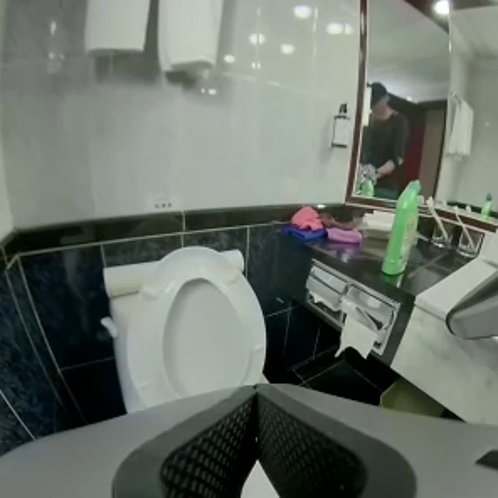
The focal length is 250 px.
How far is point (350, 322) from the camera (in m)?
0.67
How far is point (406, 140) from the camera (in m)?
1.10
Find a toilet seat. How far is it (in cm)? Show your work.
Pixel: (197, 335)
Edge pixels: (125, 336), (259, 306)
Span in pixels = √((259 − 125)² + (336 − 306)²) = 137 px
True span ≈ 33.1 cm
Distance = focal length × true span / span in pixels = 250 × 33.1 / 137 = 60.4 cm
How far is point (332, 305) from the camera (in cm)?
75.1
